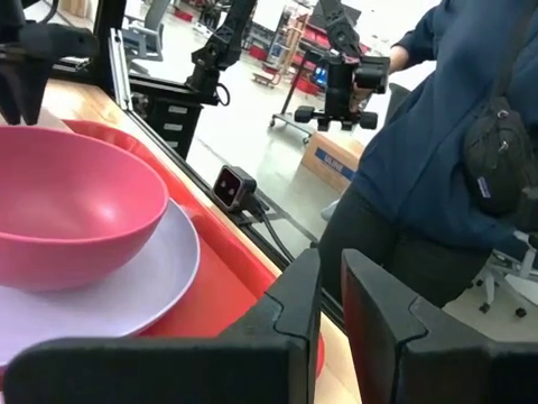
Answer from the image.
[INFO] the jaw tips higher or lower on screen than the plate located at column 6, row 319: higher
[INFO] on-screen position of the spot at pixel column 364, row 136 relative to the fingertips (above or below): above
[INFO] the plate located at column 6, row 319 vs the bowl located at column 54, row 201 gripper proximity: the plate
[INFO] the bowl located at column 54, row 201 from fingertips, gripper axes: 22.4 cm to the left / 4.7 cm down / 19.5 cm forward
